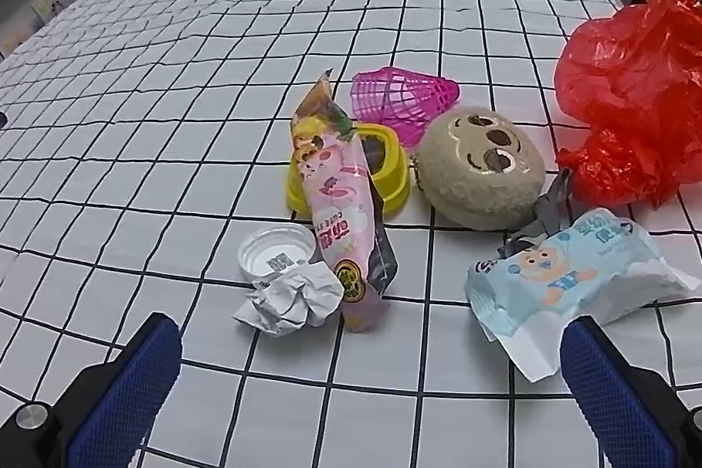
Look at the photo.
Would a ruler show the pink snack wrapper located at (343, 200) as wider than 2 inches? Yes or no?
no
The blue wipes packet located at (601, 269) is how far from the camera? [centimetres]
17.7 centimetres
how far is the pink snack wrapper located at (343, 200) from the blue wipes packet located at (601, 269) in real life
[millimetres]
117 millimetres
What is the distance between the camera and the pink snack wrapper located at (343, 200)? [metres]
0.215 metres
